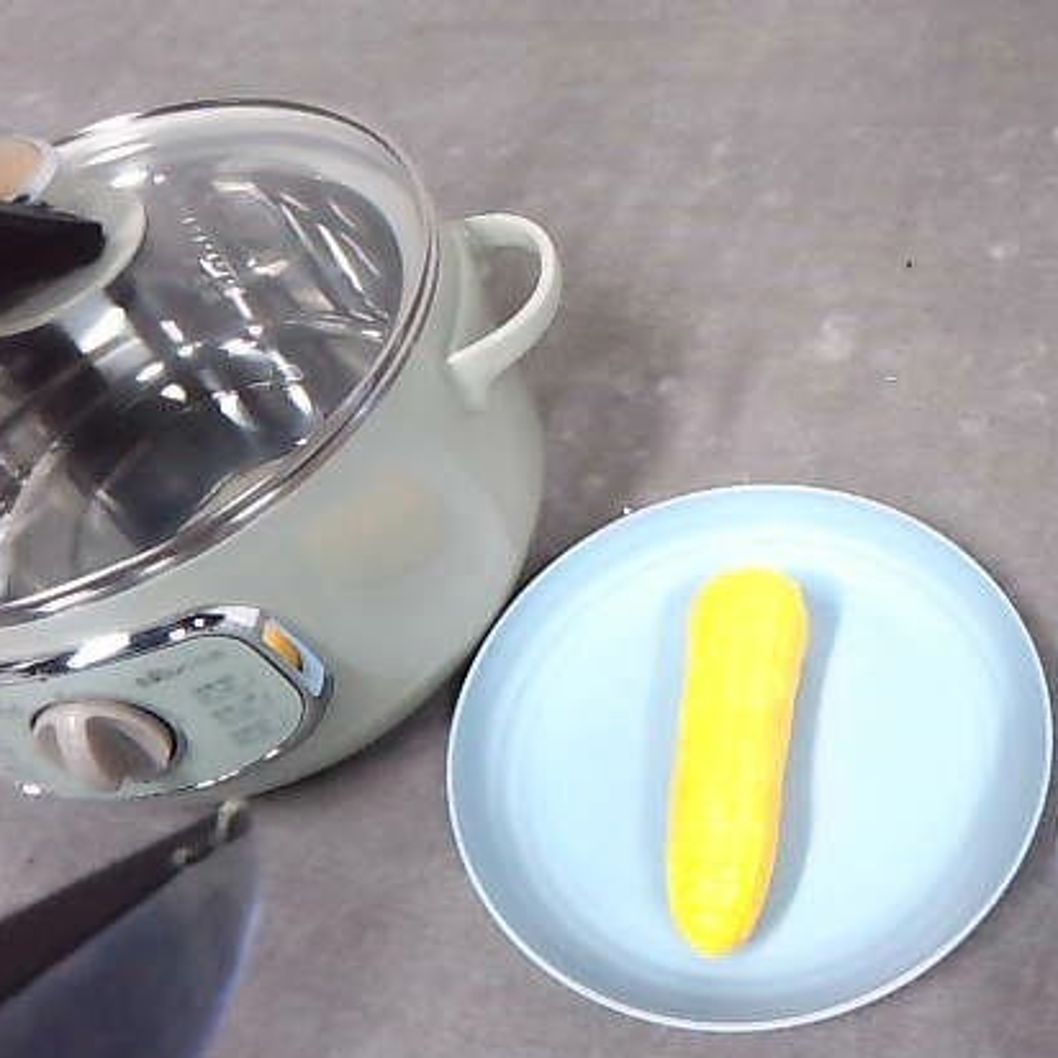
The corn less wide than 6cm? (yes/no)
yes
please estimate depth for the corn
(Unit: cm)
36.6cm
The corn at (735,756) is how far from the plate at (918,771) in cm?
6.7cm
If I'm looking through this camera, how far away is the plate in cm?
38.8cm
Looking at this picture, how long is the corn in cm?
13.3cm
